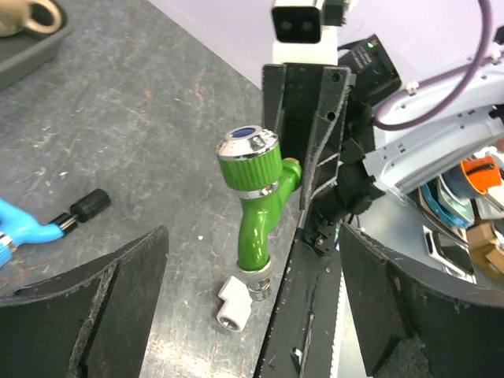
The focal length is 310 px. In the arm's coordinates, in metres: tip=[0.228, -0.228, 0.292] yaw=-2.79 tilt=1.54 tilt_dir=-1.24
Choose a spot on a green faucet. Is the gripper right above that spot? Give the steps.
Green faucet: at (258, 213)
Going straight down, the gripper lands at: (130, 339)
Gap right in the picture ≈ 0.017 m
Gap up in the picture ≈ 0.027 m
Picture right, in the arm's axes = (cos(yaw), sin(yaw)) = (cos(-2.79), sin(-2.79)) = (-0.939, -0.344)
Picture up, in the arm's axes = (-sin(yaw), cos(yaw)) = (0.344, -0.939)
Move = gap right · picture right + gap up · picture up = 0.017 · (-0.939, -0.344) + 0.027 · (0.344, -0.939) = (-0.007, -0.031) m
Target = tip + move = (0.228, -0.228) + (-0.007, -0.031) = (0.221, -0.259) m
Distance to move = √((-0.007)² + (-0.031)²) = 0.032 m
Lined up (within 0.02 m)? 0.032 ≥ 0.02, so no
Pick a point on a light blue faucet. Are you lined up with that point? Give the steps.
Light blue faucet: at (20, 228)
Going straight down, the gripper lands at: (130, 339)
Gap right in the picture ≈ -0.140 m
Gap up in the picture ≈ 0.086 m
Picture right, in the arm's axes = (cos(yaw), sin(yaw)) = (cos(-2.79), sin(-2.79)) = (-0.939, -0.344)
Picture up, in the arm's axes = (-sin(yaw), cos(yaw)) = (0.344, -0.939)
Move = gap right · picture right + gap up · picture up = -0.140 · (-0.939, -0.344) + 0.086 · (0.344, -0.939) = (0.161, -0.033) m
Target = tip + move = (0.228, -0.228) + (0.161, -0.033) = (0.389, -0.261) m
Distance to move = √(0.161² + (-0.033)²) = 0.164 m
Lined up (within 0.02 m)? 0.164 ≥ 0.02, so no
